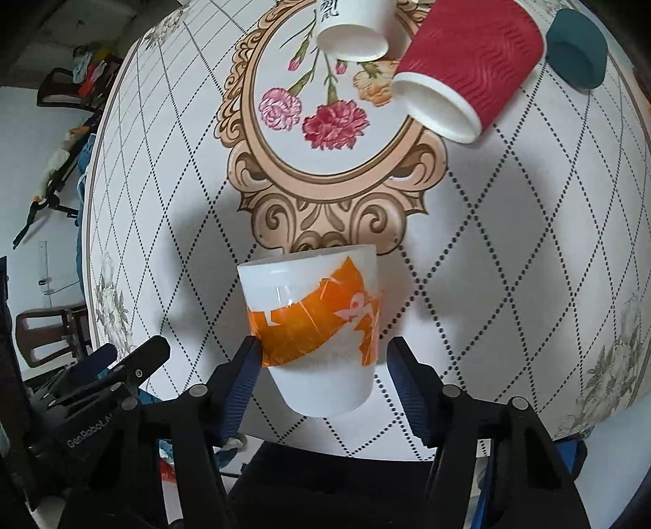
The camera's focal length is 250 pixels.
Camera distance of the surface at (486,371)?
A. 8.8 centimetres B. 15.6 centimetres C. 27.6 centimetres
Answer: B
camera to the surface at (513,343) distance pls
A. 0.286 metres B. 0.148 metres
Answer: B
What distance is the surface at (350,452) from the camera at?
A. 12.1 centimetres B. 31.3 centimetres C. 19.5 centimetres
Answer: C
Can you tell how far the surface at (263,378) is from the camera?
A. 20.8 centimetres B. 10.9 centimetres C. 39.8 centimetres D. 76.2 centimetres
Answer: A
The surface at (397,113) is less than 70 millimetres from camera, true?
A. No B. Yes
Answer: A
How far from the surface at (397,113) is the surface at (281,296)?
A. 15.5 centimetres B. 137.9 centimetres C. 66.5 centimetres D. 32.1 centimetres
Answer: A
